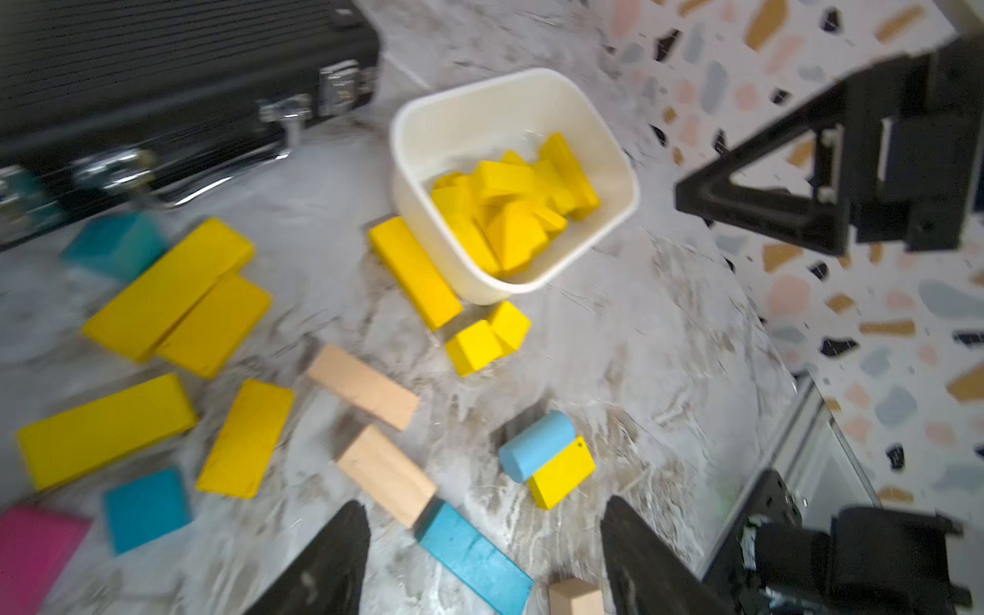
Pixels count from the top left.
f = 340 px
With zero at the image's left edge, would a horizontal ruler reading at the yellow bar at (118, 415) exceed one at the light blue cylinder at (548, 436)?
no
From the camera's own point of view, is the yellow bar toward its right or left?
left
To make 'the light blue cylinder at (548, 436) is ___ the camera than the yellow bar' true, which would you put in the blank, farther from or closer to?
farther from
